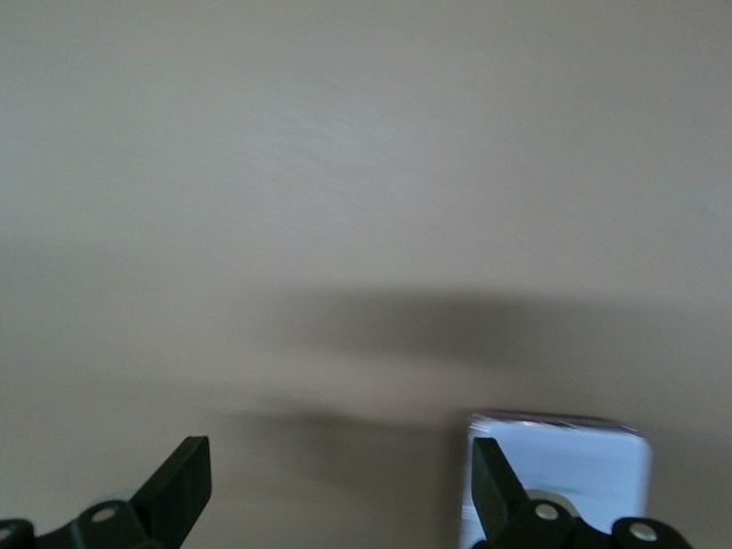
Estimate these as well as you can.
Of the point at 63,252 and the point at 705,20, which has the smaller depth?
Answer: the point at 705,20
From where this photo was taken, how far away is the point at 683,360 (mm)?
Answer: approx. 202 millimeters
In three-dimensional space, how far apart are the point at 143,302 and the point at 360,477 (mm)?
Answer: approx. 141 millimeters
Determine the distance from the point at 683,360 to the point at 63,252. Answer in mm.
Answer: approx. 305 millimeters
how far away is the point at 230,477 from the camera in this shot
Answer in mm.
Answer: approx. 229 millimeters
